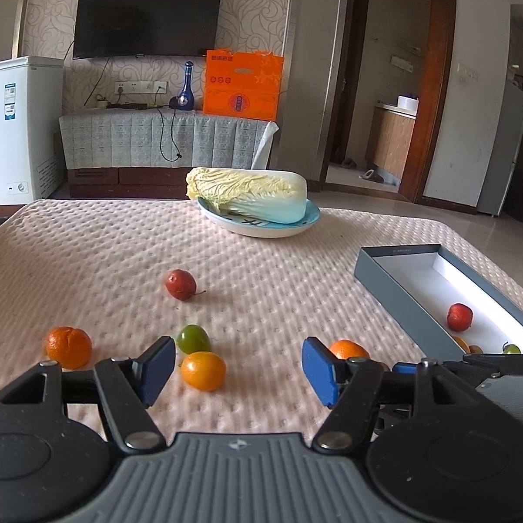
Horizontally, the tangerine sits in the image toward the left.
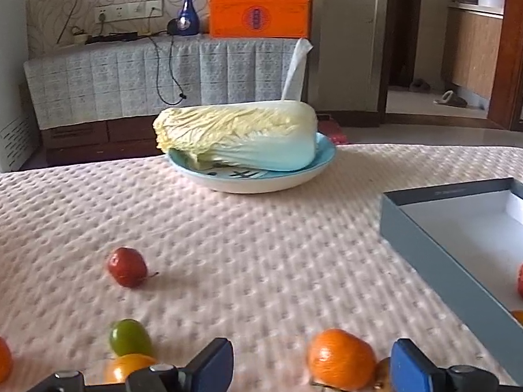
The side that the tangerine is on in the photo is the right.
